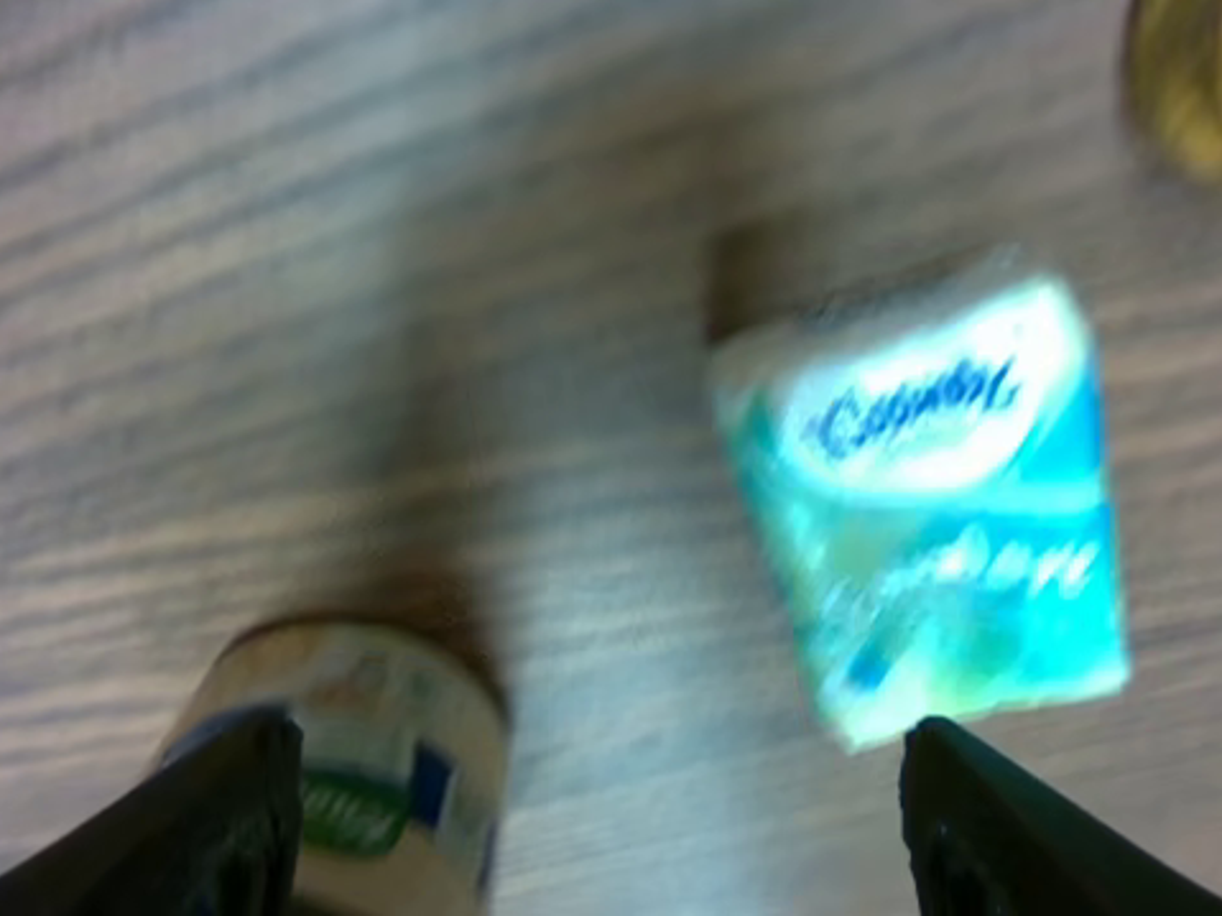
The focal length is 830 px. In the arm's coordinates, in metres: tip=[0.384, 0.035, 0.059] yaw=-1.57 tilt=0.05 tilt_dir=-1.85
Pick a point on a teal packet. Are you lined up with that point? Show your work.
Teal packet: at (912, 401)
Going straight down, the gripper lands at: (608, 493)
Offset right in the picture: about 0.042 m
Offset up in the picture: about 0.029 m
Picture right, in the arm's axes = (cos(yaw), sin(yaw)) = (cos(-1.57), sin(-1.57)) = (0.001, -1.000)
Picture up, in the arm's axes = (-sin(yaw), cos(yaw)) = (1.000, 0.001)
Move = offset right * picture right + offset up * picture up = 0.042 * (0.001, -1.000) + 0.029 * (1.000, 0.001) = (0.029, -0.042) m
New position = tip + move = (0.384, 0.035) + (0.029, -0.042) = (0.413, -0.007) m
Distance to move = sqrt(0.029^2 + (-0.042)^2) = 0.051 m
Lined up (within 0.02 m)? 0.051 >= 0.02, so no
